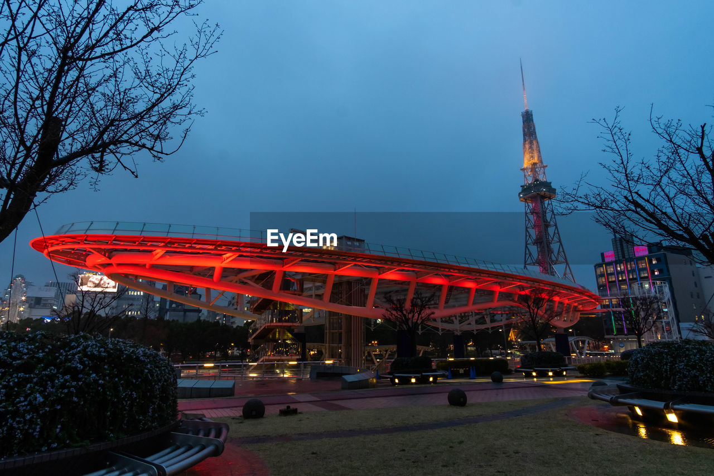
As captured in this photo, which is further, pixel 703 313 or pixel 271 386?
pixel 703 313

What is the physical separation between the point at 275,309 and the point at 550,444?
1730 inches

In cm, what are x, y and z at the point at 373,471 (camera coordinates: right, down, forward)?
(25, 360, 613)

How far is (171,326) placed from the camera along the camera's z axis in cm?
6525

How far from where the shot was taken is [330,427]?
983 cm

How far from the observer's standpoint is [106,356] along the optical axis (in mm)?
5098

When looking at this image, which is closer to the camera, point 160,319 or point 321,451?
point 321,451

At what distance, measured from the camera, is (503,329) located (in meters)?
65.3

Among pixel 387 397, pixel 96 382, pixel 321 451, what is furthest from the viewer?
pixel 387 397

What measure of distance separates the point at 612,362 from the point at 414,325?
14080mm

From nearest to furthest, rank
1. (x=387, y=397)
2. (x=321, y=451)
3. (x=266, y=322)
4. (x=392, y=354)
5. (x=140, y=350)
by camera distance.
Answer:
1. (x=140, y=350)
2. (x=321, y=451)
3. (x=387, y=397)
4. (x=266, y=322)
5. (x=392, y=354)

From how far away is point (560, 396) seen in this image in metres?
15.8

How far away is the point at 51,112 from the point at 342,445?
724 cm

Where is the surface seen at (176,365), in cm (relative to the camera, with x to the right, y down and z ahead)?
(-1174, 831, 2588)

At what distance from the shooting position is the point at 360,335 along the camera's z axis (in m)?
39.7

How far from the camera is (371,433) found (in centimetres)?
897

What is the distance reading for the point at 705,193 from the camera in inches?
325

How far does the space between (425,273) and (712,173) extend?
83.6 feet

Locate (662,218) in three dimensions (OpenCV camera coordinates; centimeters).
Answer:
(626, -40, 814)

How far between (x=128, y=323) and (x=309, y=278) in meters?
34.3

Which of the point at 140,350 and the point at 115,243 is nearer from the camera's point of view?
the point at 140,350

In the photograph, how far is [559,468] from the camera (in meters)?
6.08

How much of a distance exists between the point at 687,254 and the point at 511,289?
34.3 m
